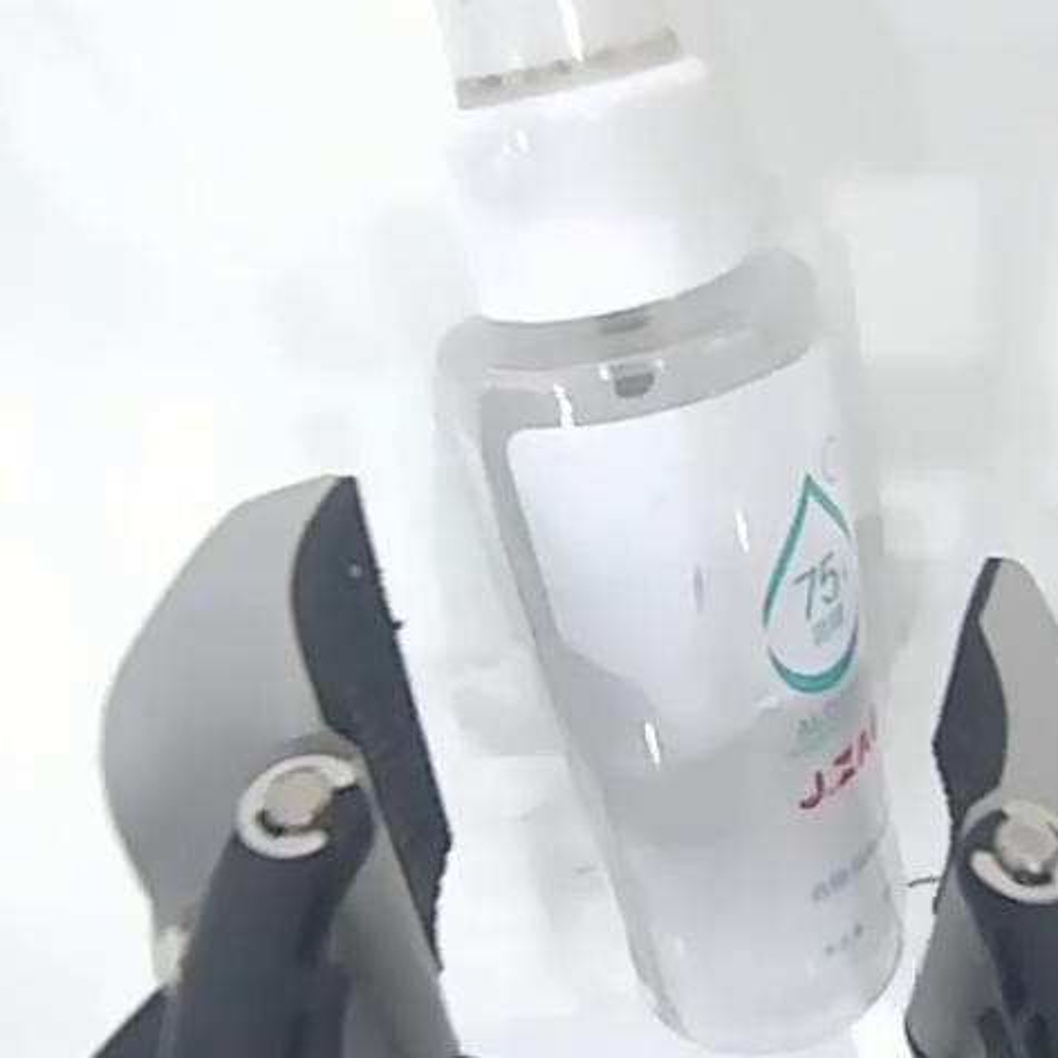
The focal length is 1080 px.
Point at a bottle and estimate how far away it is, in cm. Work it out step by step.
Position in the image: (639, 373)
Edges: (459, 435), (823, 313)
Apparent span = √((823 − 459)² + (435 − 313)²) = 384 px
Physical span ≈ 3.7 cm
Distance = focal length × physical span / apparent span = 1080 × 3.7 / 384 = 10.4 cm
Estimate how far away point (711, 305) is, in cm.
9.7
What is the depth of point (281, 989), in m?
0.077
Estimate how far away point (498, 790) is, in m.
0.164
